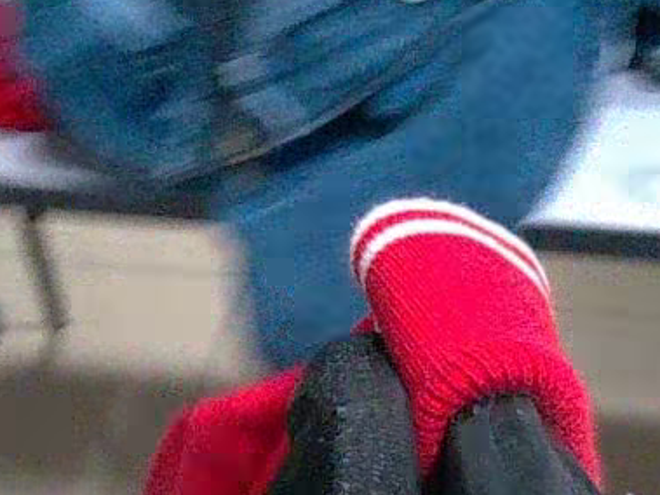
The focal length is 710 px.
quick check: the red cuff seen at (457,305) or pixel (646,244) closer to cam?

red cuff seen at (457,305)

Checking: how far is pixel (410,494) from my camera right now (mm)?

60

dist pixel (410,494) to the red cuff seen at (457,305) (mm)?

23

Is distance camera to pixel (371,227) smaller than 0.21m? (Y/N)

Y

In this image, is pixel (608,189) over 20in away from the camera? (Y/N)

N

